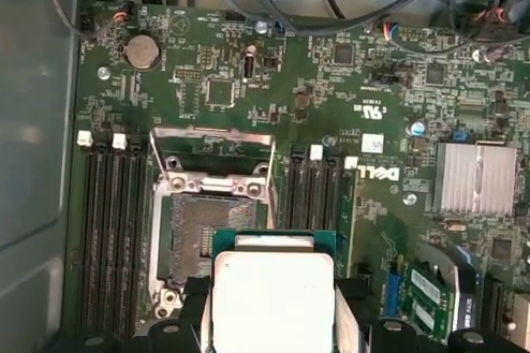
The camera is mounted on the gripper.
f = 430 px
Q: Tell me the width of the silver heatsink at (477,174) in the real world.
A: approx. 0.047 m
